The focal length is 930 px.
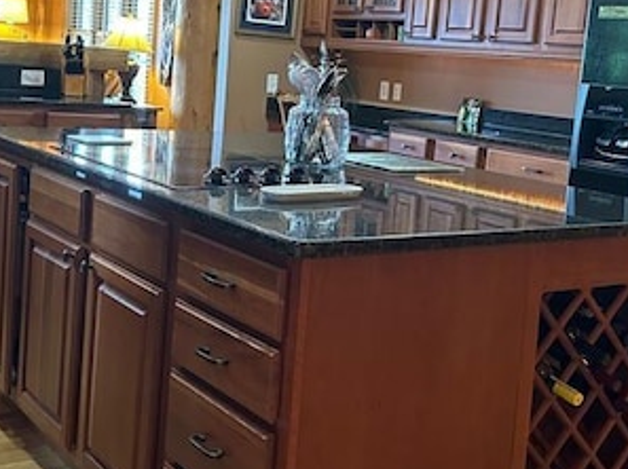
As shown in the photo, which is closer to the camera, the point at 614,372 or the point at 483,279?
the point at 483,279

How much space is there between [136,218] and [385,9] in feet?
12.3

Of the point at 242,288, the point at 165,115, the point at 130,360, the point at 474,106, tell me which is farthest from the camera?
the point at 165,115

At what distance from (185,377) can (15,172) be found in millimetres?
1130

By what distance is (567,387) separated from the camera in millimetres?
2184

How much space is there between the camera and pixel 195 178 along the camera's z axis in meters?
2.27

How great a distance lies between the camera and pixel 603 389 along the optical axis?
7.50 ft

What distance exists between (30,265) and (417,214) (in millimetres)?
1293

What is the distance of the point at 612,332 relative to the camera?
7.41 ft

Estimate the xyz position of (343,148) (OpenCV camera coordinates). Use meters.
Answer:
(0.08, -0.24, 2.56)

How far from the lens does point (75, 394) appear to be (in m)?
2.51

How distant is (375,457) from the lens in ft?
6.13

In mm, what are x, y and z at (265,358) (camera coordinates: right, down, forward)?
(-93, 231, 1778)

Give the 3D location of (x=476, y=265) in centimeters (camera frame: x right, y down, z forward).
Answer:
(33, 6, 191)

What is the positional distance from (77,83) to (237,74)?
128 centimetres

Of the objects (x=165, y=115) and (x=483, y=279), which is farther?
(x=165, y=115)

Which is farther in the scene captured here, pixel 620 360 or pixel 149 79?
pixel 149 79

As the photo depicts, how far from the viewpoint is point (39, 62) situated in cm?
492

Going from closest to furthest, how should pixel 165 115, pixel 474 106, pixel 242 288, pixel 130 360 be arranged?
pixel 242 288 → pixel 130 360 → pixel 474 106 → pixel 165 115

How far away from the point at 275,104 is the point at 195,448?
14.3 ft

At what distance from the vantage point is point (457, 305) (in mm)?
1915

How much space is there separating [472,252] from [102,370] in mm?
1021

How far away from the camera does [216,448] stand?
1925 millimetres
